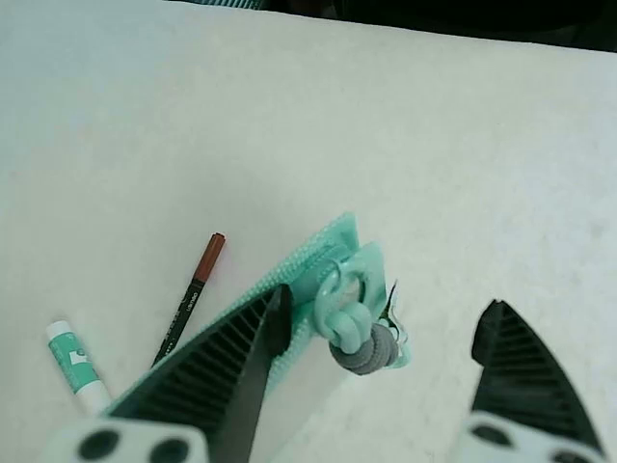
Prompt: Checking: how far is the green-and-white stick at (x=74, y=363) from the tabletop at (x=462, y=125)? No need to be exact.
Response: 13 inches.

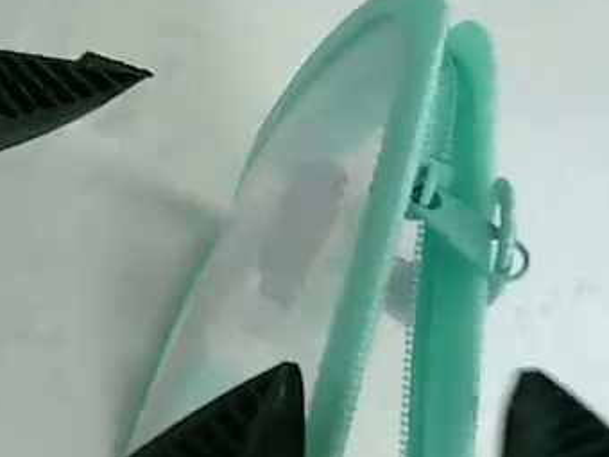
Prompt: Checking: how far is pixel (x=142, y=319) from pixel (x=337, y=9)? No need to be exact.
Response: 6 inches.

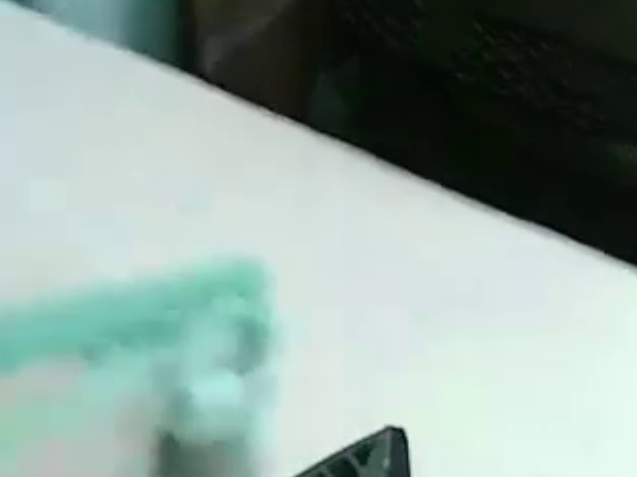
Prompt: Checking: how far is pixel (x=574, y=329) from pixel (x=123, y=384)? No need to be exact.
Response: 8 inches.

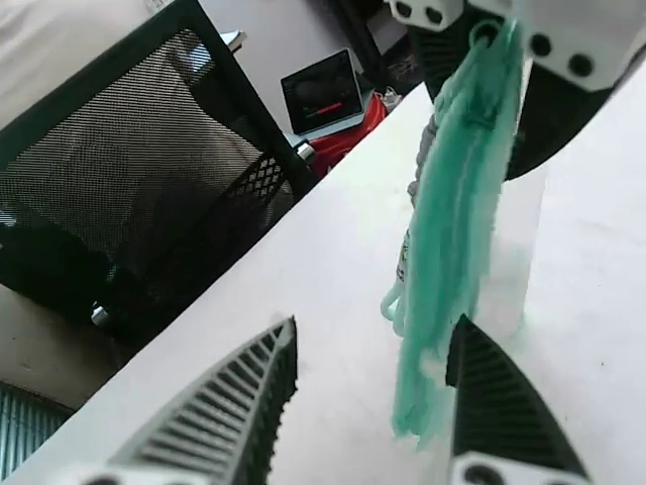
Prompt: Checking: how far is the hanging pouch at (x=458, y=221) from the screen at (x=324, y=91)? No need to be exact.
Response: 51 inches.

